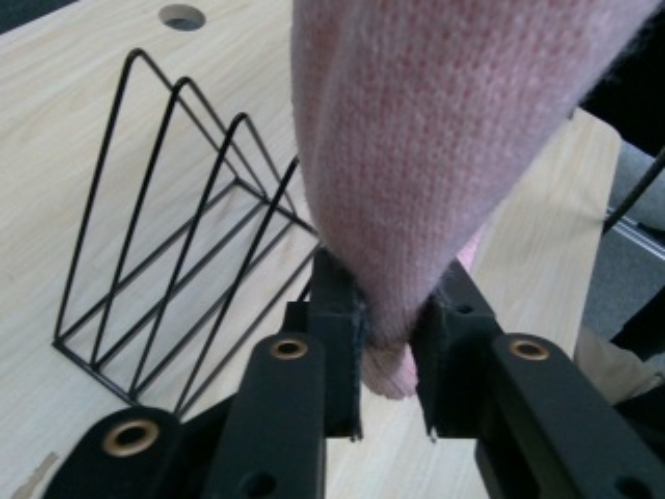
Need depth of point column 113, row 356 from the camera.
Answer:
30.4cm
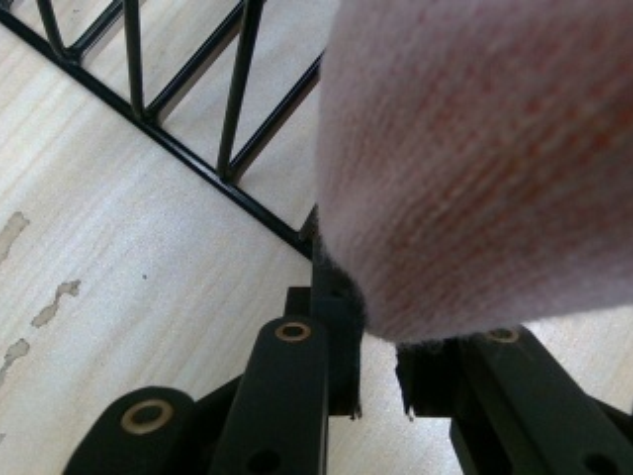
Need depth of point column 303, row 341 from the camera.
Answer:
7.3cm
